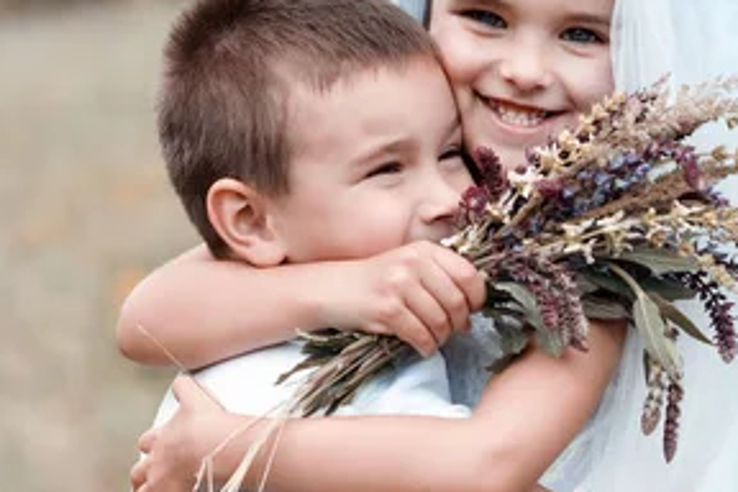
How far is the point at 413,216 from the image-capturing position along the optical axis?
7.30 feet

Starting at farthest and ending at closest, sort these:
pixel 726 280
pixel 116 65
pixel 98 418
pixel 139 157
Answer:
pixel 116 65 > pixel 139 157 > pixel 98 418 > pixel 726 280

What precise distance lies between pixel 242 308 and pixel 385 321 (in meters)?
0.22

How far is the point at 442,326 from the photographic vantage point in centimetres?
209

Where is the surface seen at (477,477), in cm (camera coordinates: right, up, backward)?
(12, -25, -206)

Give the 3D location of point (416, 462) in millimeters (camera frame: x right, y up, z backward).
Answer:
(51, -232, -2078)

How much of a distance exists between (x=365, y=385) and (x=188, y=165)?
34 centimetres

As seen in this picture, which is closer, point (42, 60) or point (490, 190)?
point (490, 190)

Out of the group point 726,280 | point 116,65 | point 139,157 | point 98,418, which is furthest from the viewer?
point 116,65

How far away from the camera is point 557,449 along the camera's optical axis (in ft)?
6.97

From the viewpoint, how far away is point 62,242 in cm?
775

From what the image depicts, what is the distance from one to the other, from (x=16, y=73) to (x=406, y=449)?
405 inches

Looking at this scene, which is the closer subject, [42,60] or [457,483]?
[457,483]

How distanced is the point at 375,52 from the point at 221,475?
1.70ft

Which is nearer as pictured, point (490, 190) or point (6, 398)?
point (490, 190)

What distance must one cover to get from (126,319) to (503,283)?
532 millimetres

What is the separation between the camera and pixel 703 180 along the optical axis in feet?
6.85

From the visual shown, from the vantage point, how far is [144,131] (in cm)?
943

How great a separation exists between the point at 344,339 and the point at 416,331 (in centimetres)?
13

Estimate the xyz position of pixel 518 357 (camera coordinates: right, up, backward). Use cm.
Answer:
(17, -12, -215)

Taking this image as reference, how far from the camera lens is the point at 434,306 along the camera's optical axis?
2.07m

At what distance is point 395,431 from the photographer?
2.10m

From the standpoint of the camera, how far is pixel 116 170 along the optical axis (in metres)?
8.60
